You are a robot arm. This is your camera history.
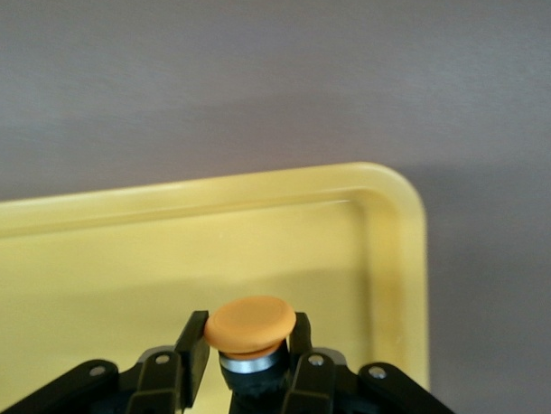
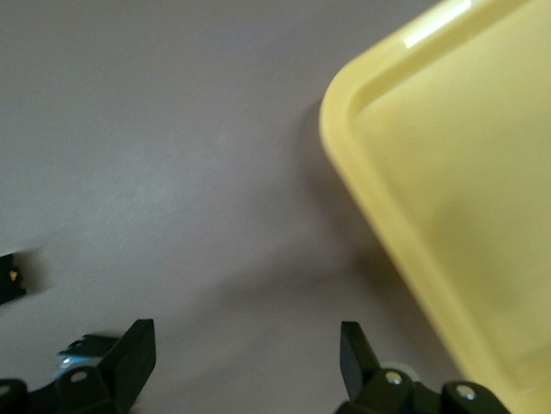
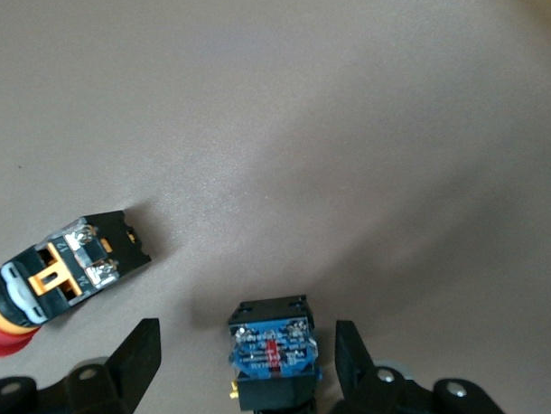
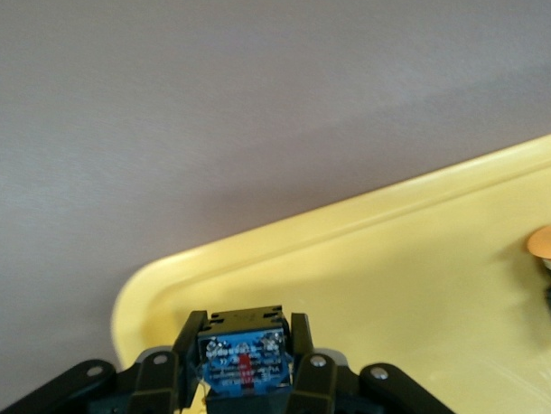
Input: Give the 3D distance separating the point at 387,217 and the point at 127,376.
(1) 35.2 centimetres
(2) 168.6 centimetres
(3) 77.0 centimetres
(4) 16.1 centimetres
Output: (4)
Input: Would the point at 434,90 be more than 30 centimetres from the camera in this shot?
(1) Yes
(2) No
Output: (2)
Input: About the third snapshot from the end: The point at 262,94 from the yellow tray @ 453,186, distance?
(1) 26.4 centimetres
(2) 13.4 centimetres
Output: (2)
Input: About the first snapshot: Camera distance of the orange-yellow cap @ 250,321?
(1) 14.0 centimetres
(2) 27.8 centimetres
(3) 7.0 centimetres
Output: (1)
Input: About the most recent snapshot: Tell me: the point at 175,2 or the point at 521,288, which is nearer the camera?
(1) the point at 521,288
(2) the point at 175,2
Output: (2)
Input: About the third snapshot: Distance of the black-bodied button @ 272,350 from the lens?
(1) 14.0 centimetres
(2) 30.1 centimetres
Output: (1)
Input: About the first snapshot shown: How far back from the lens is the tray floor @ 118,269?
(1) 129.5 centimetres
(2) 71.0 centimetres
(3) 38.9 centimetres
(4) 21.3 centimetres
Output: (4)
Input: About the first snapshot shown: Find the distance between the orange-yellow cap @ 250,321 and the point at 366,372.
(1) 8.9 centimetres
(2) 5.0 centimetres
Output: (2)
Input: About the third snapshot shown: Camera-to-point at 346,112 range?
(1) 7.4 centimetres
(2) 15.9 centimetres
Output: (2)
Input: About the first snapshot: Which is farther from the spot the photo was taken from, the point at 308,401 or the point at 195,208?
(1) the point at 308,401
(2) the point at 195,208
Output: (2)
